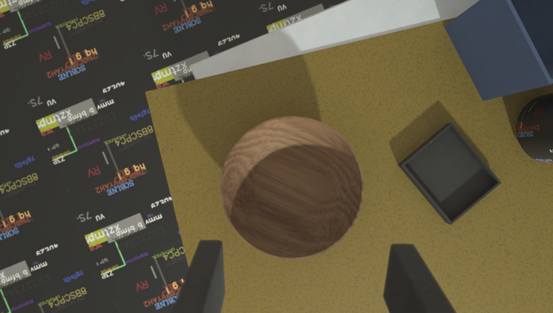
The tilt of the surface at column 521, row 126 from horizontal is 90 degrees.
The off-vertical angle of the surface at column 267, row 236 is 35 degrees.
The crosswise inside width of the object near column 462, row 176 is 6cm.
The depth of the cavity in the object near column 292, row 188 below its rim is 4cm.
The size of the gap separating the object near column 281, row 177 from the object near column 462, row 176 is 5cm.
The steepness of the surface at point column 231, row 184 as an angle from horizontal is 59 degrees.
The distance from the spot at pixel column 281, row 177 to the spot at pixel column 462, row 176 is 17cm.
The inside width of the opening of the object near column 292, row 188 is 12cm.
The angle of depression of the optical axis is 89 degrees.
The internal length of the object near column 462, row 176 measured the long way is 7cm.
